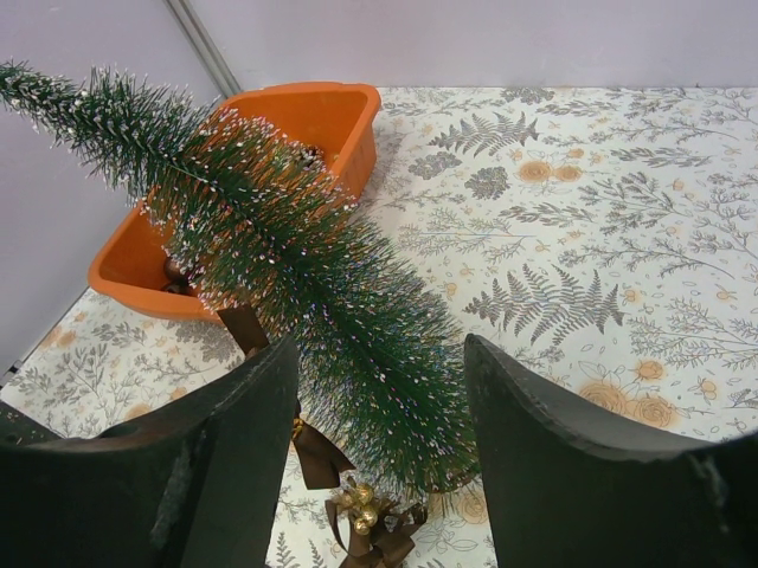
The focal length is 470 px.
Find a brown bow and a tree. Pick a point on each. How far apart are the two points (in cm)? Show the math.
Brown bow: pixel (383, 549), depth ≈ 31.7 cm
Tree: pixel (256, 218), depth ≈ 21.7 cm
Gap in the image plane ≈ 22.1 cm
Depth gap = 31.7 − 21.7 = 10.0 cm
Straight-line distance = √(gap in the image plane² + depth gap²) = √(22.1² + 10.0²) = 24.3 cm
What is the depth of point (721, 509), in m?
0.041
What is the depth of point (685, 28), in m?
0.555
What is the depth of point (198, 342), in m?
0.586
